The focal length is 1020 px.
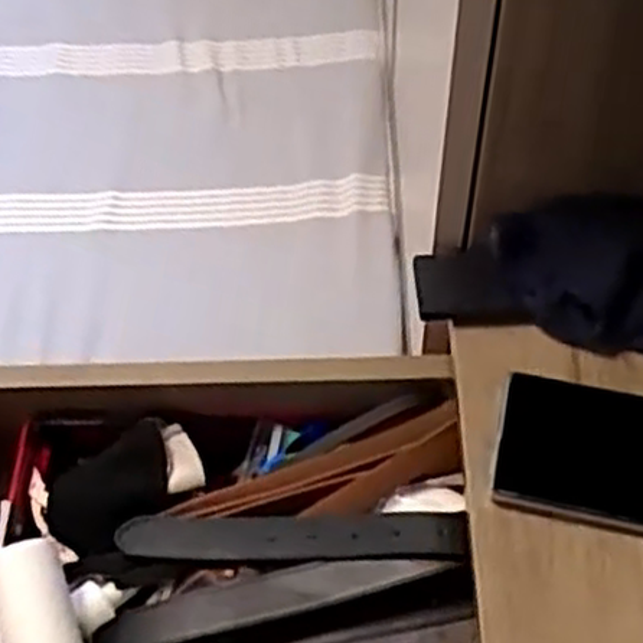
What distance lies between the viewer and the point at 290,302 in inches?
38.41

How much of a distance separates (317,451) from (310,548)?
7.0 centimetres

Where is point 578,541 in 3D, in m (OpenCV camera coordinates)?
(0.126, 0.107, 0.499)

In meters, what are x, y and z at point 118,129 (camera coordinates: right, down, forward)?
(-0.222, -0.211, 1.109)

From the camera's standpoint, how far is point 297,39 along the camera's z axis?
1.098 m

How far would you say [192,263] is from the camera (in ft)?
3.228

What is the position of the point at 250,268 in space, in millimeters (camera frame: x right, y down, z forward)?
(-69, -51, 984)

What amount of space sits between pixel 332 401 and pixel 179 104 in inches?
22.69

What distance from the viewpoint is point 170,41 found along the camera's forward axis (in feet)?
3.690

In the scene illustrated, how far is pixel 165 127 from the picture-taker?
3.613 feet

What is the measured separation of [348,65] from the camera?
108.1 cm

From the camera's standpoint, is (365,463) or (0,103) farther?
(0,103)

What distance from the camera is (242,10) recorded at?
3.776 ft

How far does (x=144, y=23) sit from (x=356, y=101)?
0.270 m

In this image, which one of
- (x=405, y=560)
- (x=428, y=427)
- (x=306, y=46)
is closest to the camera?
(x=405, y=560)

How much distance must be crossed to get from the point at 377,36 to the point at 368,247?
0.883 feet

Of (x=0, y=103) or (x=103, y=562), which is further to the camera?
(x=0, y=103)

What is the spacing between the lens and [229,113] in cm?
109.2

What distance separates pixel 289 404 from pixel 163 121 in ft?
1.837

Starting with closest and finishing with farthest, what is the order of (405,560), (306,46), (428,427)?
(405,560), (428,427), (306,46)

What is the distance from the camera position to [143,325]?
100.4cm

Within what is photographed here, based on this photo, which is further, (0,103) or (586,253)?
(0,103)

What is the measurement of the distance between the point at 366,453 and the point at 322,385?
5.0 cm
